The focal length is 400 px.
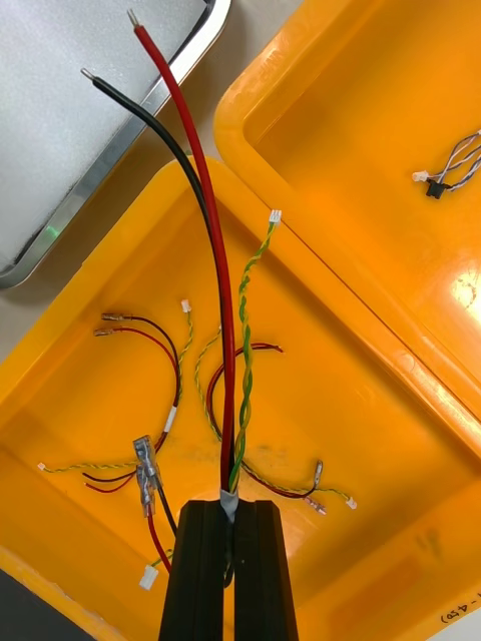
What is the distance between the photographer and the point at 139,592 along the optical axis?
32.4 centimetres

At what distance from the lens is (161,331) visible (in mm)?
292

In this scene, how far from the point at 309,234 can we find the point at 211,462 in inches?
7.98

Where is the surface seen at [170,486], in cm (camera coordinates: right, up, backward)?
(-5.1, -13.8, -32.7)

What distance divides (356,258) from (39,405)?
264 mm

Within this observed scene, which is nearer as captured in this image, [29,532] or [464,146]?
[464,146]

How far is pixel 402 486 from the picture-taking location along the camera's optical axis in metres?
0.317

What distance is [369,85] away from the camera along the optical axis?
0.808 ft

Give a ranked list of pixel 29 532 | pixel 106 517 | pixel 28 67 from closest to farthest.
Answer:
pixel 28 67 < pixel 29 532 < pixel 106 517

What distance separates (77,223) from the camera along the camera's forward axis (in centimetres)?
28.1

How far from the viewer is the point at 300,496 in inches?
12.58

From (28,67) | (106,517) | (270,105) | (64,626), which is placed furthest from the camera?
(64,626)

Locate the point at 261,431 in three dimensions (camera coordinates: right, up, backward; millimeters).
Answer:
(23, -87, -310)

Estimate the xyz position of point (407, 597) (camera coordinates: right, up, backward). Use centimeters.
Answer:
(13.0, -20.6, -29.0)

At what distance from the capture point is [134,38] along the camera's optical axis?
0.790 feet

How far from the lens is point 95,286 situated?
222 millimetres

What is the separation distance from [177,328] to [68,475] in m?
0.163

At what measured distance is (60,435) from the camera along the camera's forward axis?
32.2 centimetres

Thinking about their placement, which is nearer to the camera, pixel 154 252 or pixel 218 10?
pixel 218 10

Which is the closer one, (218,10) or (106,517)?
(218,10)

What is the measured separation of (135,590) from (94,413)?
152mm

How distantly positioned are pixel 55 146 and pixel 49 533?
28.6 centimetres

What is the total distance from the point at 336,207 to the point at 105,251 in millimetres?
153
